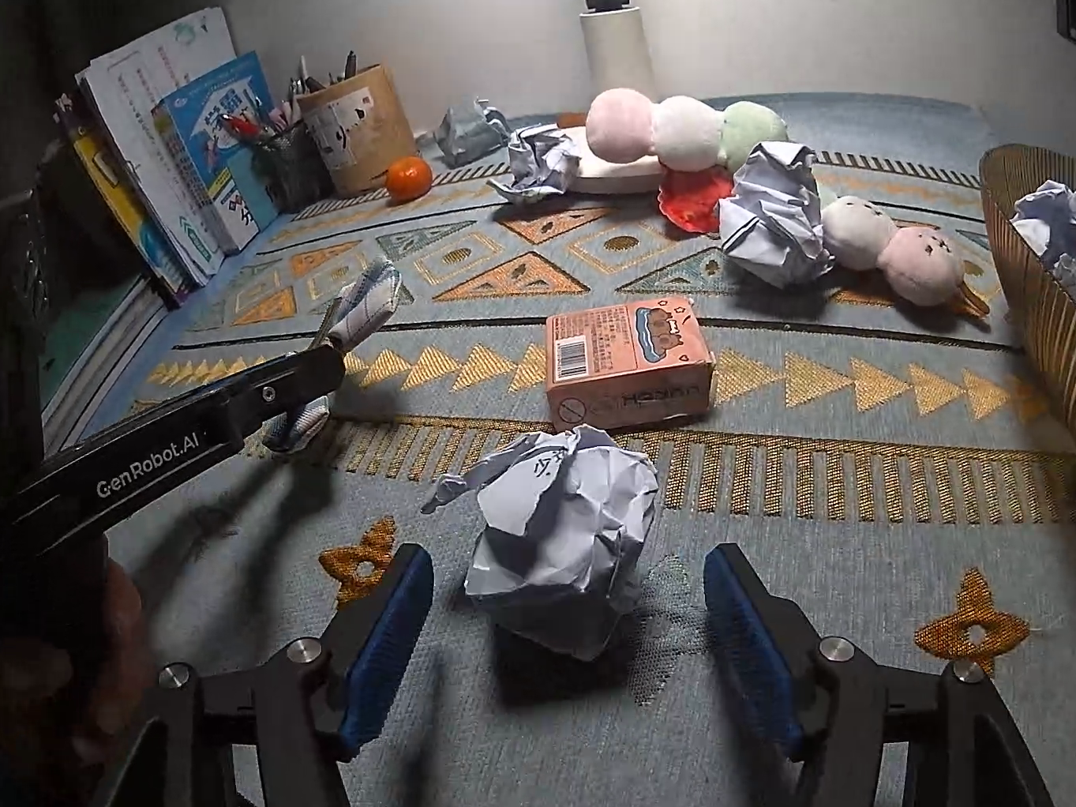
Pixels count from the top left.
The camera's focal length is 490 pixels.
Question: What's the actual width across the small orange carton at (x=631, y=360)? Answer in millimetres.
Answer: 56 mm

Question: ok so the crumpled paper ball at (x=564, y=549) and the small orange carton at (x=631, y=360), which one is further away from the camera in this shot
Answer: the small orange carton

